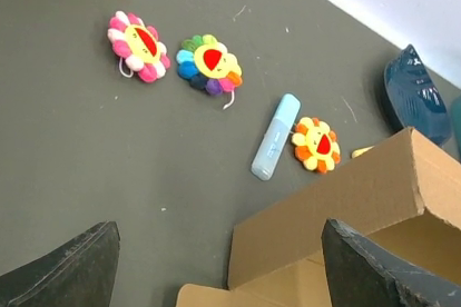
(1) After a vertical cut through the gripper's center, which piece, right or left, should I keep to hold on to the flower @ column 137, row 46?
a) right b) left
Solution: b) left
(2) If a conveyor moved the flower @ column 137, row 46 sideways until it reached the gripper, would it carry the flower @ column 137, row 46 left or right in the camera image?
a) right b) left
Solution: a) right
